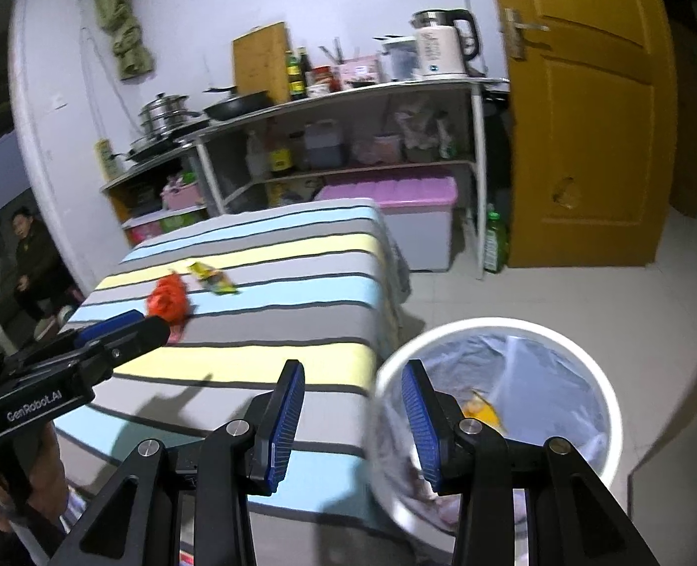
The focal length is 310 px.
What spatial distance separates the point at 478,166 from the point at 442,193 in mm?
181

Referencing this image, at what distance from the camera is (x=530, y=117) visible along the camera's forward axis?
0.761 metres

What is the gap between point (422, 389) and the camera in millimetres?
96

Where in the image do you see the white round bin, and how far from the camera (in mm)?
(597,382), 208 mm

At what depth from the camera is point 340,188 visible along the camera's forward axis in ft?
4.024

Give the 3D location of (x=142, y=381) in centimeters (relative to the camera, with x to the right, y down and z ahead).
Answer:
(-22.4, 10.4, 26.5)

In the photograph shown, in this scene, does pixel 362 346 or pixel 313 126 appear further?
pixel 313 126

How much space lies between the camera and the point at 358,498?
6.24 inches

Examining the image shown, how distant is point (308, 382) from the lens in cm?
23.8

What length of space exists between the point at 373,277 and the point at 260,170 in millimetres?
1189

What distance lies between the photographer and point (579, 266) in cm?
102.4

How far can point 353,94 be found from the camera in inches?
32.58

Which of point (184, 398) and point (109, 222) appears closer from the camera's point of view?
point (184, 398)

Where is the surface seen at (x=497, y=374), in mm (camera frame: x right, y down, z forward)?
(176, 107, 321)

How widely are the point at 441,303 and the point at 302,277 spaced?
0.776 m

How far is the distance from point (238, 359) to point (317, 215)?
0.309 m

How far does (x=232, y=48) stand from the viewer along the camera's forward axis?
1.100 metres

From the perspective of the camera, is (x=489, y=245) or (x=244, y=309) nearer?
(x=244, y=309)
